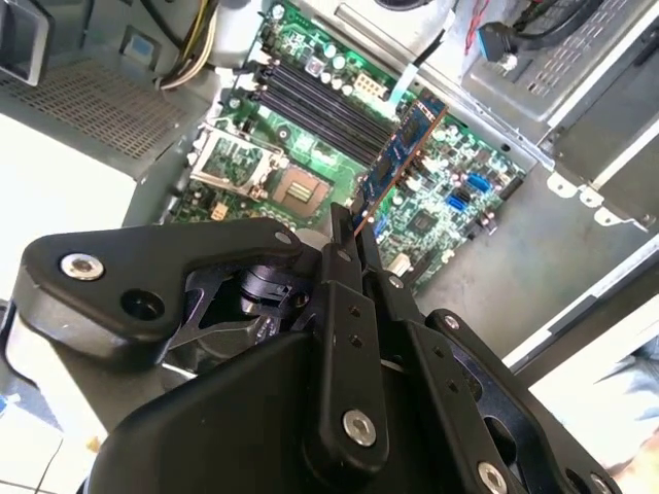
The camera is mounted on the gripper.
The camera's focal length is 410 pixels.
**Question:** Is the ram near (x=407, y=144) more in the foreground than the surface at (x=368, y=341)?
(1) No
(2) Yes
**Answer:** 1

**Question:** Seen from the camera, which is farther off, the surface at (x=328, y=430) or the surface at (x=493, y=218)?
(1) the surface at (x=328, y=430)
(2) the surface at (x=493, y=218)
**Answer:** 2

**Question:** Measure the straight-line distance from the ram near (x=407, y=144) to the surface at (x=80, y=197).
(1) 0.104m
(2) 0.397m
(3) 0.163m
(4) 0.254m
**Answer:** 3

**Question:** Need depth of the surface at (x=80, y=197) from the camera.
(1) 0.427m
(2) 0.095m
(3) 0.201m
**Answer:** 3

